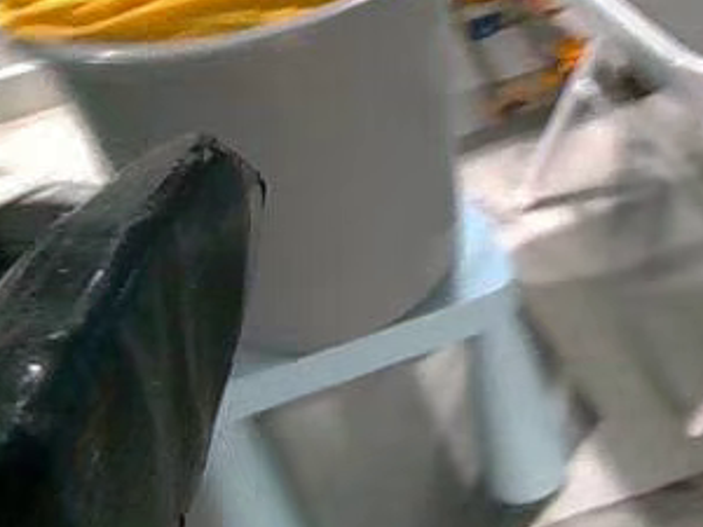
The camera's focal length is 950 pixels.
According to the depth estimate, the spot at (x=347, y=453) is 1.062 metres from the camera.
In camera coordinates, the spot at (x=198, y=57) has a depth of 0.544 metres.
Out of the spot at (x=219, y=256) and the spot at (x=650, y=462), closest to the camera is the spot at (x=219, y=256).
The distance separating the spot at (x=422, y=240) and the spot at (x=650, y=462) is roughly 0.413 metres.
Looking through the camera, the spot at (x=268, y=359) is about 0.793 metres away.
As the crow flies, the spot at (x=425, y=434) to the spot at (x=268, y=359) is 0.321 metres.
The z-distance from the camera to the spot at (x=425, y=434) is 1.057 metres.
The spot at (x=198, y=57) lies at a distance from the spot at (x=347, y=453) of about 0.615 metres.
